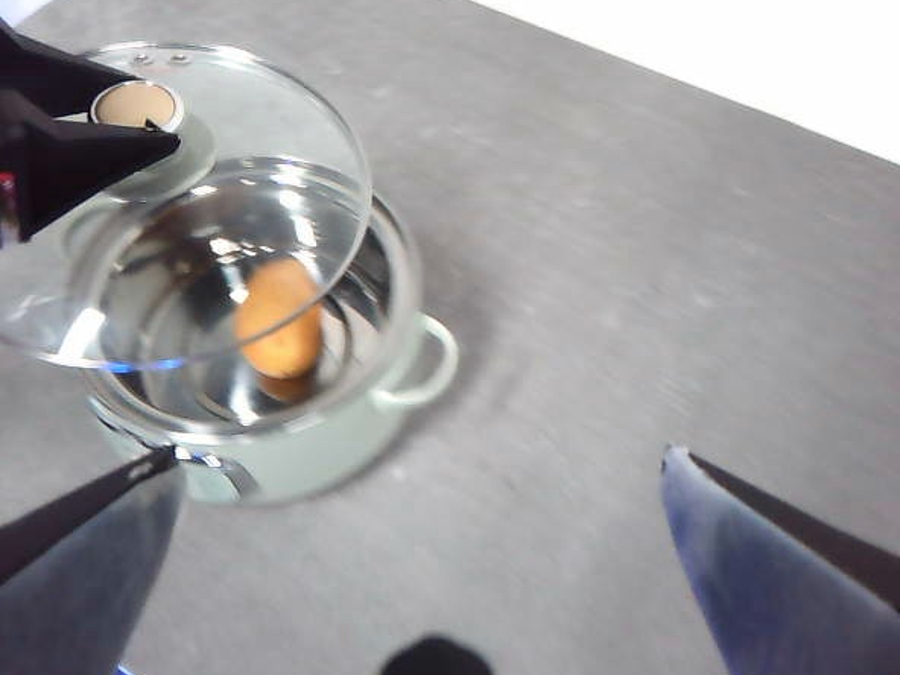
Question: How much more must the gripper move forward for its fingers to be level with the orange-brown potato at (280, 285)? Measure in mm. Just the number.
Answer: 364

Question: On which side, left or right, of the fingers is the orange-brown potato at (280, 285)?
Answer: left

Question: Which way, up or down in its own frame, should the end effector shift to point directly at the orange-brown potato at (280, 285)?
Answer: down

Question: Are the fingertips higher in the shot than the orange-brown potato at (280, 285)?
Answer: no

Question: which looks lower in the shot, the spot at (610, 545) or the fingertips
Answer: the spot at (610, 545)

